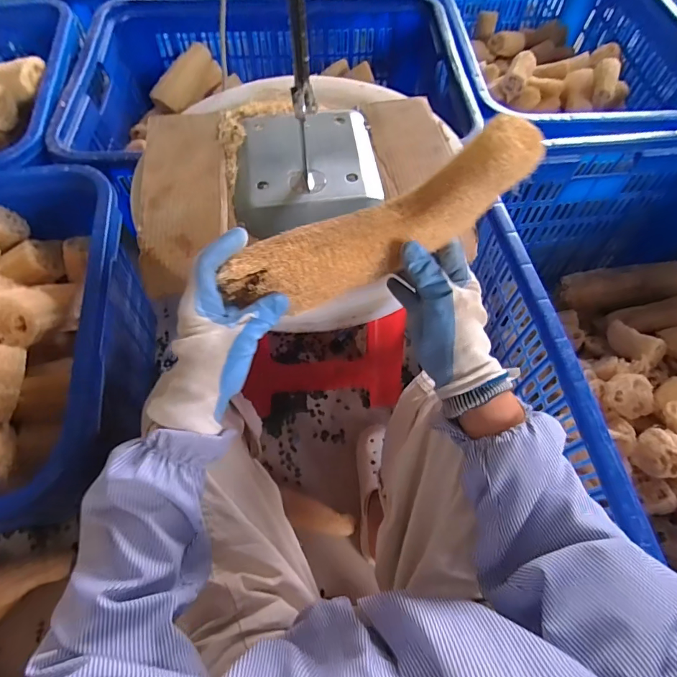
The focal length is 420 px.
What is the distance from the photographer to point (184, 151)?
58.7 cm

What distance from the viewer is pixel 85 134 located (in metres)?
0.849

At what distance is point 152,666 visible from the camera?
281 mm

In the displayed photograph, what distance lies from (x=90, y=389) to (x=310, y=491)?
48.1 centimetres

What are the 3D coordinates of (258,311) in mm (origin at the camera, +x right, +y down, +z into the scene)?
(-69, -23, 361)

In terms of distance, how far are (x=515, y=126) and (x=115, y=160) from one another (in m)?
0.703

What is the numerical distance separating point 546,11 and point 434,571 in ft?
5.839

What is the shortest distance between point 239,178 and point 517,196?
0.605 meters

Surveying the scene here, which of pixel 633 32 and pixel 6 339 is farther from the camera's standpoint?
pixel 633 32

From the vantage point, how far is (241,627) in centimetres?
40.8

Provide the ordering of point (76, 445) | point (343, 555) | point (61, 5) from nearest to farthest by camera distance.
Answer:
point (76, 445)
point (343, 555)
point (61, 5)

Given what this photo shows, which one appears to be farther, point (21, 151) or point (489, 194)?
point (21, 151)

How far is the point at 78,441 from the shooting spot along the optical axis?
0.525m

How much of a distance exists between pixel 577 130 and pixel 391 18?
0.563 metres

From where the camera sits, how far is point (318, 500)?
2.784 ft

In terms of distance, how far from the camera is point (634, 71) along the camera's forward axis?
1.191 m

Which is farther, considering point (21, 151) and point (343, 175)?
point (21, 151)

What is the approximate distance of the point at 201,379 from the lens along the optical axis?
1.132 ft

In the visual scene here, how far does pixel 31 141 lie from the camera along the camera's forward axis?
0.770 metres

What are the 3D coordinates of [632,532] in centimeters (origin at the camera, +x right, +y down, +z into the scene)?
(32.9, 21.7, 47.2)

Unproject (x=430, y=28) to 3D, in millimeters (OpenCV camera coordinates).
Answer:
(229, -769, 1046)

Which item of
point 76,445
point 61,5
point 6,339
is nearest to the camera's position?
point 76,445

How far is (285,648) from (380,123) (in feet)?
2.093
